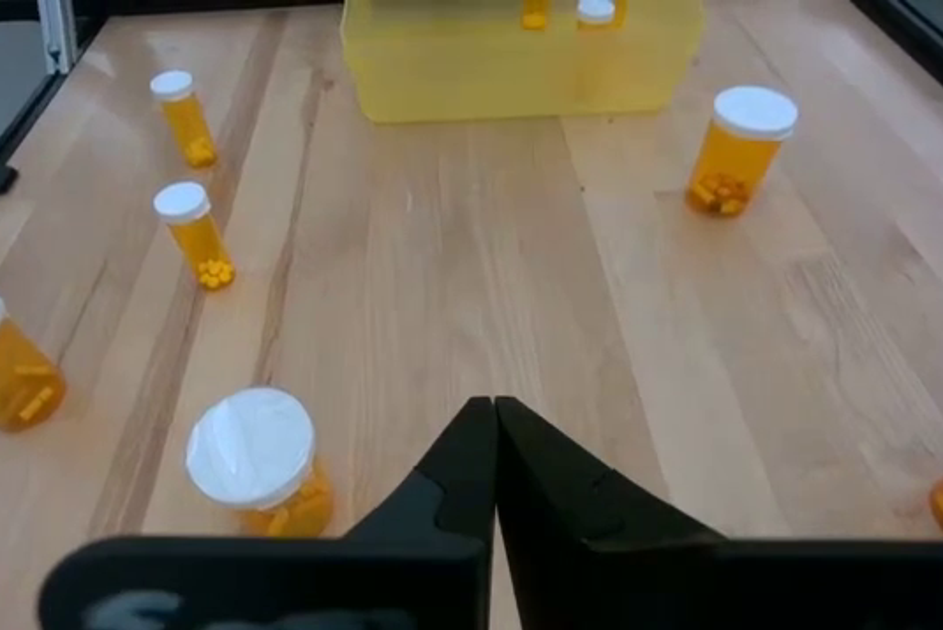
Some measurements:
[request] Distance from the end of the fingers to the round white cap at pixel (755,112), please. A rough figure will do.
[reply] Around 12 inches to the round white cap at pixel (755,112).
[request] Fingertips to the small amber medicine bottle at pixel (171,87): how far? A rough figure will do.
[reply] Close to 14 inches.
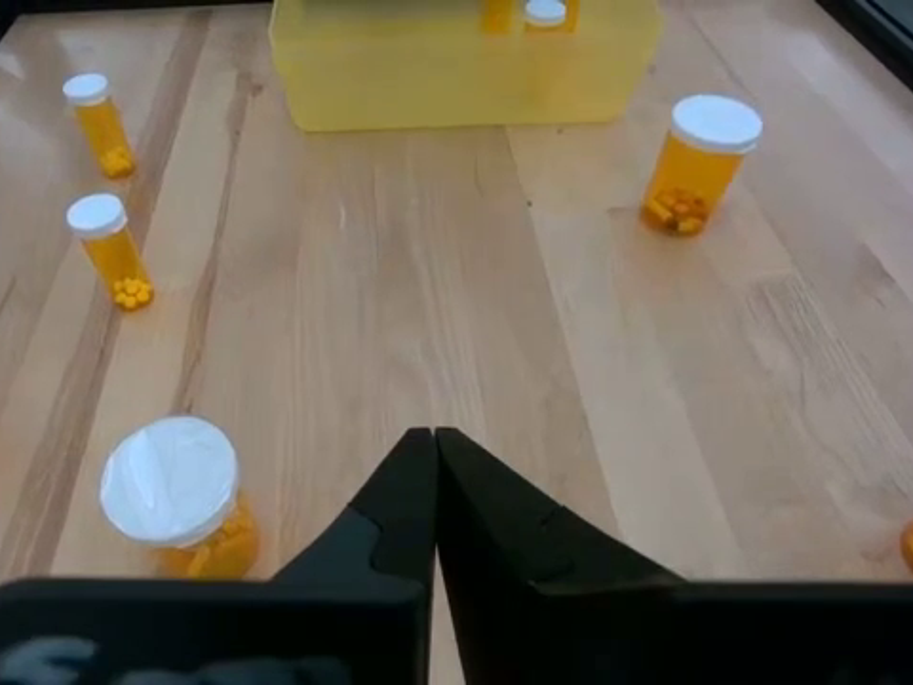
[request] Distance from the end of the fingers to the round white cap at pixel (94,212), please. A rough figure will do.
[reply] Around 10 inches to the round white cap at pixel (94,212).
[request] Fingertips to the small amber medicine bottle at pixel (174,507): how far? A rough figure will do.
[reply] Close to 5 inches.
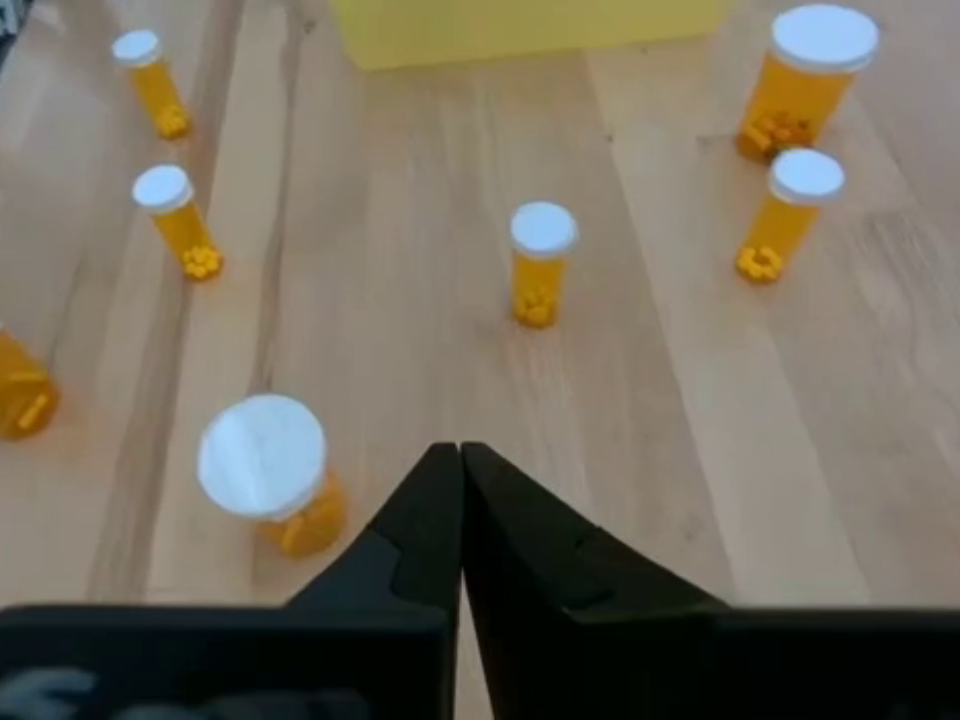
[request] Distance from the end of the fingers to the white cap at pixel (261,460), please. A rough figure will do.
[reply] Around 5 inches to the white cap at pixel (261,460).
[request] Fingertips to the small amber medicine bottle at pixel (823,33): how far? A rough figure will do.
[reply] Close to 13 inches.
